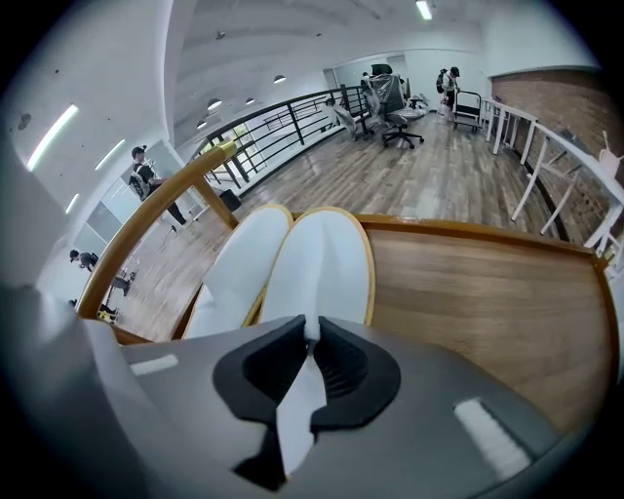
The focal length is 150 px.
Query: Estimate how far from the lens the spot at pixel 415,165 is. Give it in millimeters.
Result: It's about 1323 millimeters away.
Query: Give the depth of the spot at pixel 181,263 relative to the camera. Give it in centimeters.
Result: 154 centimeters, roughly.
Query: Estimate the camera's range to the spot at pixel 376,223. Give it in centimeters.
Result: About 15 centimeters.
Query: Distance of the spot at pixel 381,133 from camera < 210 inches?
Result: Yes.
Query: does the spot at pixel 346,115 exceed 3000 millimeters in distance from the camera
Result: No.
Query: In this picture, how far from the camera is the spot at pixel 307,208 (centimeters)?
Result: About 137 centimeters.
